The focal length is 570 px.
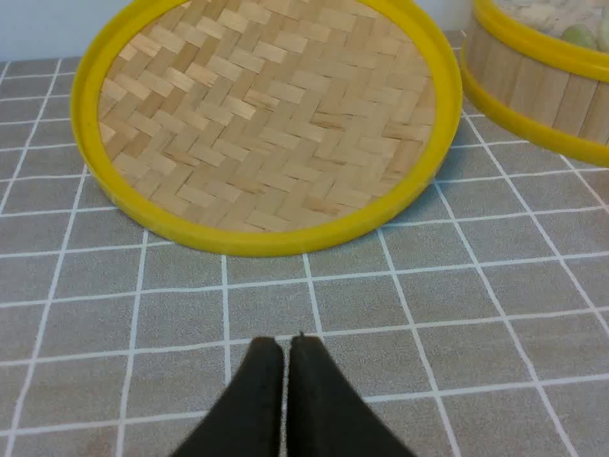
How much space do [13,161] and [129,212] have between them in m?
0.119

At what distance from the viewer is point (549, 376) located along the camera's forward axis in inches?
10.77

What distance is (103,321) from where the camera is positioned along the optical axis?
0.956 ft

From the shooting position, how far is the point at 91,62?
387 mm

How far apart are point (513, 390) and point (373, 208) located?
12.5cm

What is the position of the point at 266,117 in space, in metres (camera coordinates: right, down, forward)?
(-0.027, -0.080, 0.409)

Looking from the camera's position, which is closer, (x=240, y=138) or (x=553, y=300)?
(x=553, y=300)

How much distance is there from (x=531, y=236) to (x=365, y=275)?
0.347 feet

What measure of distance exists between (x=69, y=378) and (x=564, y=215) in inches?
11.68

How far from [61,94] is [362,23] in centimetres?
25.1

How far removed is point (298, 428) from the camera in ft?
0.302

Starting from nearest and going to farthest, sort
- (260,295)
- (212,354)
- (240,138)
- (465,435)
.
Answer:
(465,435), (212,354), (260,295), (240,138)

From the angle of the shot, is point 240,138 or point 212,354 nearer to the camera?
point 212,354

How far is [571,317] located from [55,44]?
0.481 metres

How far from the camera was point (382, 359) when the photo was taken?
0.911 feet

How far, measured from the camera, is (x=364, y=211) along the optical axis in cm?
34.0

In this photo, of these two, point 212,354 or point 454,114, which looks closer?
point 212,354

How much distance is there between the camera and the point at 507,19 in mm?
408

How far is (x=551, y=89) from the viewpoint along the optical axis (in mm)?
391

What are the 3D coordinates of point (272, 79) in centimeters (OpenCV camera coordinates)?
(-2.4, -11.1, 42.8)

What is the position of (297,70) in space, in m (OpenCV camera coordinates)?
(-0.005, -0.118, 0.431)

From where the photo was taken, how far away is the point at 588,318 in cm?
30.0

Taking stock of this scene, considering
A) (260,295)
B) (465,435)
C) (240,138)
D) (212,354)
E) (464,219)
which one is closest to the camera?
(465,435)
